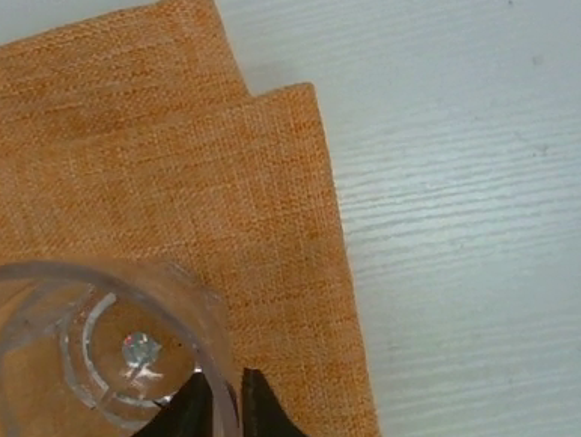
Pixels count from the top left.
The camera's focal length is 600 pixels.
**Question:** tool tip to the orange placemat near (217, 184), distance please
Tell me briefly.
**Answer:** About 8.1 cm from the orange placemat near (217, 184).

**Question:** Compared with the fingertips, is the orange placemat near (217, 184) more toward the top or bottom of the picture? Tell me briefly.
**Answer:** The orange placemat near (217, 184) is nearer the top of the picture than the fingertips.

